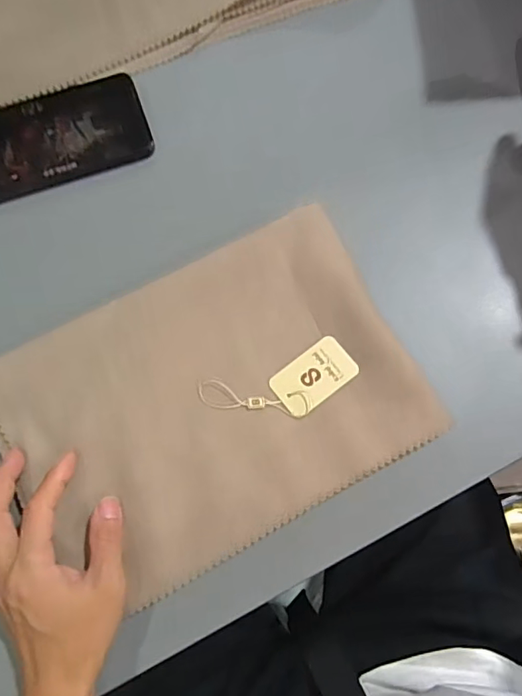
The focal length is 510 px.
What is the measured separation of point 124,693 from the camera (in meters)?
0.423

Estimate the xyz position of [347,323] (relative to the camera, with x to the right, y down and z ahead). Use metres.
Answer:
(0.070, -0.018, 0.409)

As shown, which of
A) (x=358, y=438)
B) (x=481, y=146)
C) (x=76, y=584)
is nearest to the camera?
(x=76, y=584)

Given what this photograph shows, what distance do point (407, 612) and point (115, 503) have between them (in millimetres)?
269

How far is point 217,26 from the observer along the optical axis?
1.660 feet

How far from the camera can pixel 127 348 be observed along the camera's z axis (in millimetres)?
390

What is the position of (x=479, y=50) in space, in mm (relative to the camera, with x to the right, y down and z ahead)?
(207, -278, 496)

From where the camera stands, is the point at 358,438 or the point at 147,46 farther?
the point at 147,46

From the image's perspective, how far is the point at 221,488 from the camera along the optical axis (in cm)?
36.8

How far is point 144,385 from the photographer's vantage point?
0.389 metres

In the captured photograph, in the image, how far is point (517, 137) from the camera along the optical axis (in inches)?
18.45

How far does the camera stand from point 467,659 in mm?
399

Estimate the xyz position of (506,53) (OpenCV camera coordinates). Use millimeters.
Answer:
(231, -274, 493)

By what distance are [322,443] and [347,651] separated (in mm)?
182

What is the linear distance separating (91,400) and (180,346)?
7.8cm

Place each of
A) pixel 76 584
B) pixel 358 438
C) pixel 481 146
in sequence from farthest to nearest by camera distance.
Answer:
pixel 481 146, pixel 358 438, pixel 76 584

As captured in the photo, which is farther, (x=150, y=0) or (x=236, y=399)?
(x=150, y=0)

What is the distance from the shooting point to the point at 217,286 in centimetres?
40.5

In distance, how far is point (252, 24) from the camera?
1.681 feet

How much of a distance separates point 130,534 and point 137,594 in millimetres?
42

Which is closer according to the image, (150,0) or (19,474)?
(19,474)

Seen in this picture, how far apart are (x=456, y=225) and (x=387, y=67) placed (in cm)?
17.1

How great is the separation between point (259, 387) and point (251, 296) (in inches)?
2.88
